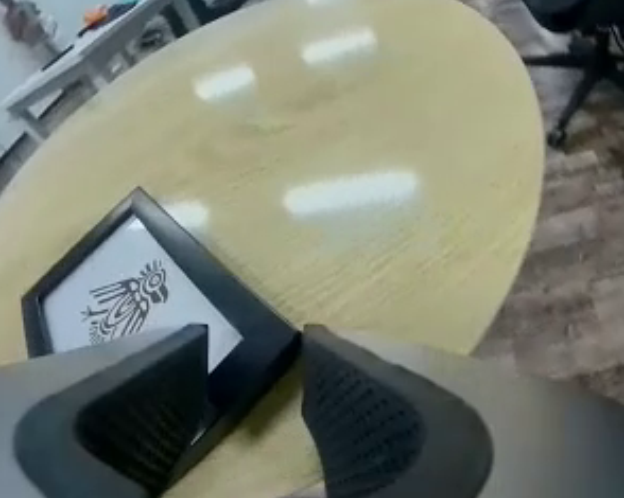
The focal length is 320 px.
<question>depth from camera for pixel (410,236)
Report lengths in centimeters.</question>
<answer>14.5 cm</answer>
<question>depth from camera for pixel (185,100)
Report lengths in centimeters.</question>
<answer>29.6 cm</answer>
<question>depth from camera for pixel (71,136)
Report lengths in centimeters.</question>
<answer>37.0 cm</answer>
